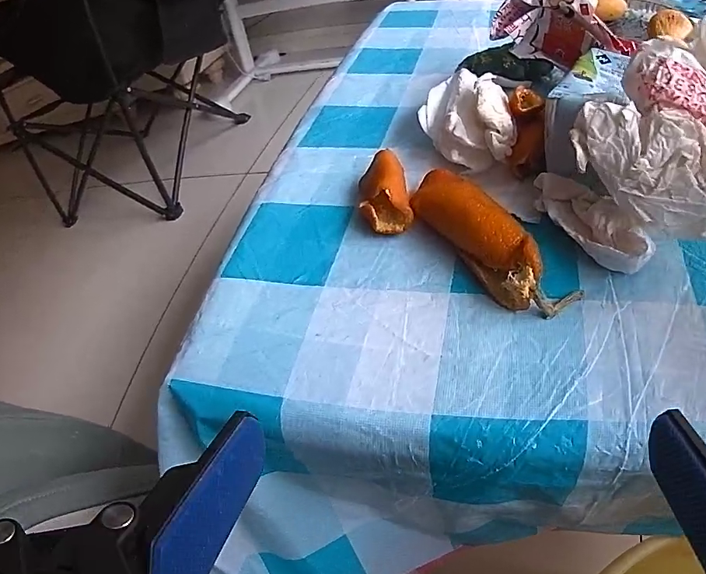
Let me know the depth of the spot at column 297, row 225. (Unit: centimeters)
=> 24.5 cm.
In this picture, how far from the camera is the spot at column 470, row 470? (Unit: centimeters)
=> 15.7 cm.
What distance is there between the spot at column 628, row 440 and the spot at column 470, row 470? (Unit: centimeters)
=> 5.7 cm.
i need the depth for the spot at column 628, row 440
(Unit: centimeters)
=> 13.7 cm.
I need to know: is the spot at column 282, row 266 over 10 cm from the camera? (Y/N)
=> Y.
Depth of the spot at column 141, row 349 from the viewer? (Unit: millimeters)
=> 815 mm.
